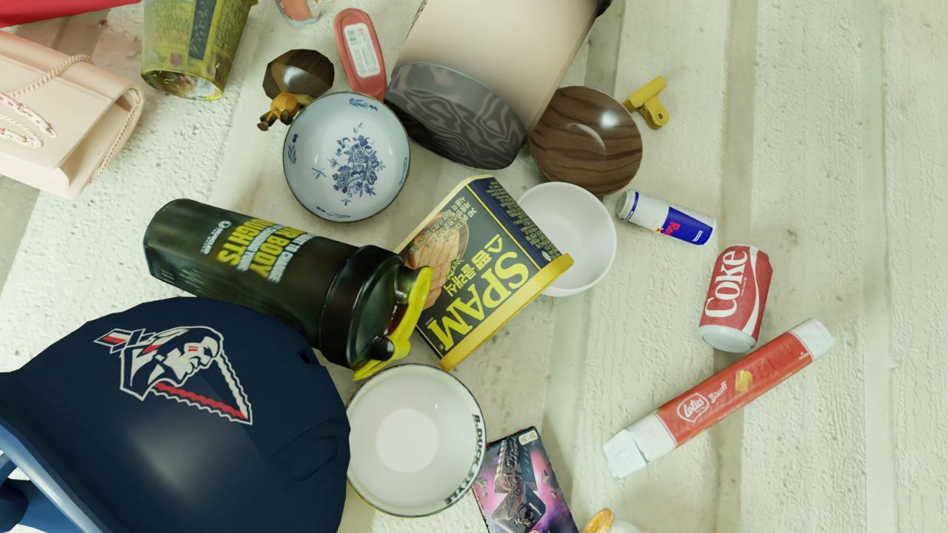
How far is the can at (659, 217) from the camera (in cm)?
67.8
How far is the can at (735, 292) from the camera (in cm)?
65.8
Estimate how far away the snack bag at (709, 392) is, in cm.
61.4
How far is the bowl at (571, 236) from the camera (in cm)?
63.5
